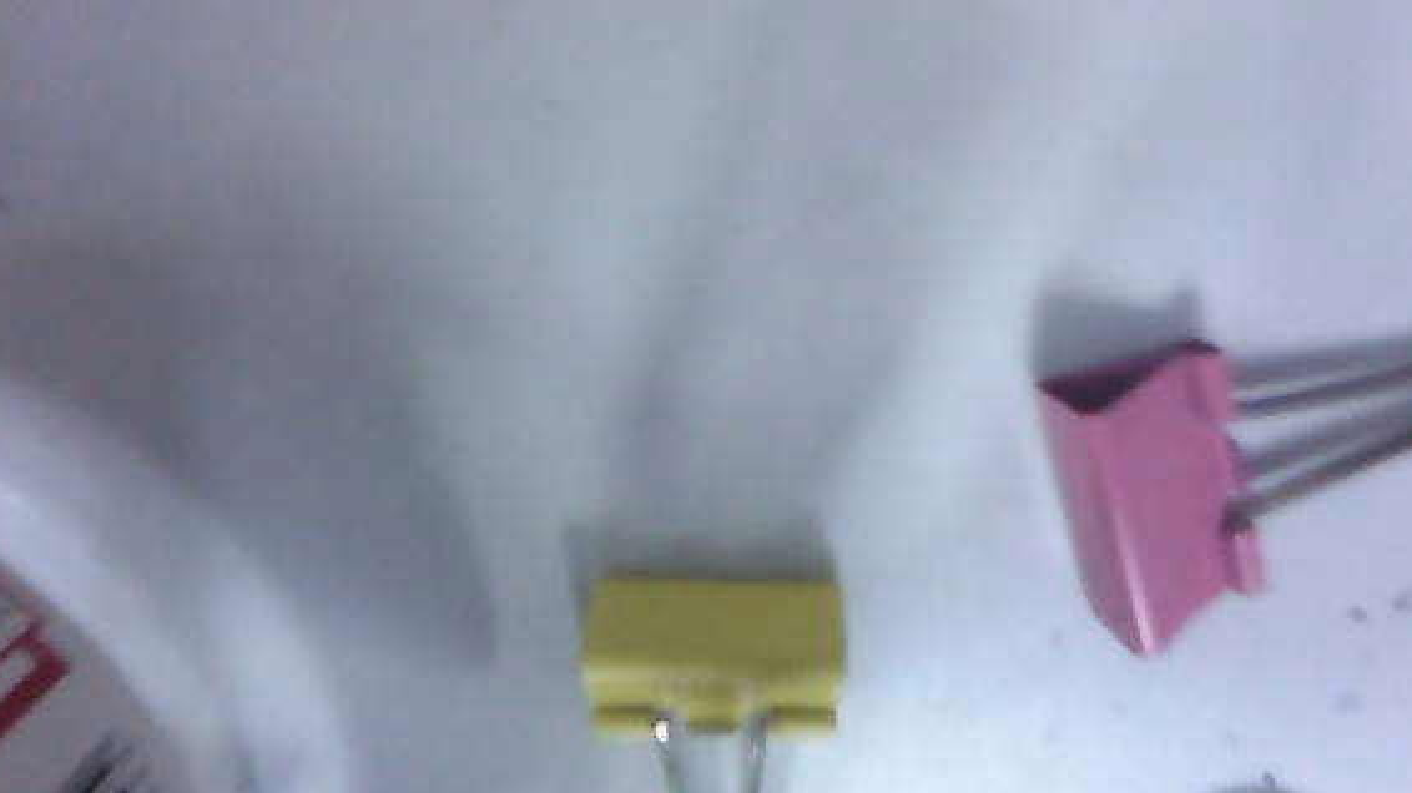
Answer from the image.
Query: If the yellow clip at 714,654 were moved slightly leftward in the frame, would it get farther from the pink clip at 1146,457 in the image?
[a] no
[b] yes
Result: b
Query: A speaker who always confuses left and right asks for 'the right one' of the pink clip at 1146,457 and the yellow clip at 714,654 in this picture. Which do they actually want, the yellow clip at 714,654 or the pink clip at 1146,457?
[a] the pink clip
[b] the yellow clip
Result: b
